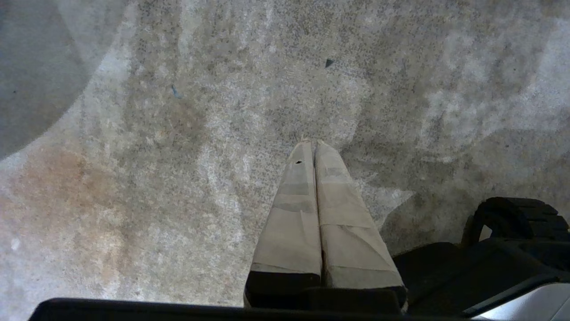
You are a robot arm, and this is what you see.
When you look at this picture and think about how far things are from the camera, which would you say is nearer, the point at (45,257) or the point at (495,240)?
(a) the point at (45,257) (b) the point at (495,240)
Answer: b
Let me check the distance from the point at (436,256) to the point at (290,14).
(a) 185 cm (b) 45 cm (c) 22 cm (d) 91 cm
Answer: b
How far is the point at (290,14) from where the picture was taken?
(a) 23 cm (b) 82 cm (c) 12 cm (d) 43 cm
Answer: d
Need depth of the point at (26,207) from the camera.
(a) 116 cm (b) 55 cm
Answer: b
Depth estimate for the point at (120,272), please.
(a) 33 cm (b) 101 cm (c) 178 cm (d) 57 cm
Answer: d
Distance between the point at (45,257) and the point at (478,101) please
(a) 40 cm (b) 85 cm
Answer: b
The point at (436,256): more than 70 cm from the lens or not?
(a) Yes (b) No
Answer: b
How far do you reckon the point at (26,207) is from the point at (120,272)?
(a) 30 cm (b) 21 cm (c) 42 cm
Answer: b
